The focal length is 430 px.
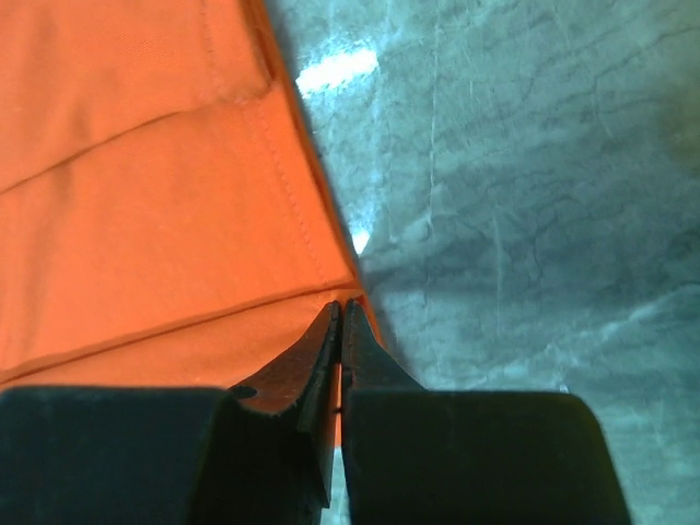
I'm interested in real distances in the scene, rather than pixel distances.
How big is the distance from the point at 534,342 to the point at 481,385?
0.094 feet

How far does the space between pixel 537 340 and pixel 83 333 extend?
215mm

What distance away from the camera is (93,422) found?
32 mm

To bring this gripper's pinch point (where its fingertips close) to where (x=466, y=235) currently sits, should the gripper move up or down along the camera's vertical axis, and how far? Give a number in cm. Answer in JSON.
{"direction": "up", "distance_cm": 2.7}

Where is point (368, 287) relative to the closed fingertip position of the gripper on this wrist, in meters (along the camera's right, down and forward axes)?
(0.009, -0.008, 0.013)

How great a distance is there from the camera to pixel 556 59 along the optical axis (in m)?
0.113

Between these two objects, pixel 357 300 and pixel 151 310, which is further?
pixel 151 310

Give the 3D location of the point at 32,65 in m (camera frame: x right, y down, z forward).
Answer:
(-0.119, -0.071, 0.154)

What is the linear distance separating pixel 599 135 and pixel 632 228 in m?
0.030

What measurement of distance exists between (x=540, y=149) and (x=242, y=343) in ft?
0.459

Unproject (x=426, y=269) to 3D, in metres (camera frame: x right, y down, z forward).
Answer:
(0.024, 0.003, 0.152)

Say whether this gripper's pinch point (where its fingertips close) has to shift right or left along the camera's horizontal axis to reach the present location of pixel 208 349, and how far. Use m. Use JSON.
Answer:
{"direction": "left", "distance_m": 0.063}

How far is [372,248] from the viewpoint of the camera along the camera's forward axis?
155mm

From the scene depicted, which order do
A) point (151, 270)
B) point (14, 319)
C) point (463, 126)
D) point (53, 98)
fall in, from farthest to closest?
point (14, 319) → point (151, 270) → point (53, 98) → point (463, 126)

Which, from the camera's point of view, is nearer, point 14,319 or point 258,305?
point 258,305

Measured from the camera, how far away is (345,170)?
0.144 meters

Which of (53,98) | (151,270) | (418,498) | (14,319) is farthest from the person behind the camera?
(14,319)

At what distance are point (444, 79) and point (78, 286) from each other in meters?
0.191

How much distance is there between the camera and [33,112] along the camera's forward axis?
0.532 feet

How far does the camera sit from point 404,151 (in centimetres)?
13.6

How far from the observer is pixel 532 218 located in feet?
0.439

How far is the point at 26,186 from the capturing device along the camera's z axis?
186 millimetres

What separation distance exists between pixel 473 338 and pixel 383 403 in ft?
0.440

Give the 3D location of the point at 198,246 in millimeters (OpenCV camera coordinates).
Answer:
(-65, -6, 174)

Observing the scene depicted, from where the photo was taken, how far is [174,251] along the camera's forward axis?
0.178 meters

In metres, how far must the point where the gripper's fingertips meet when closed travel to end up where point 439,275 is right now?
0.036

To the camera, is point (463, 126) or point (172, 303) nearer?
point (463, 126)
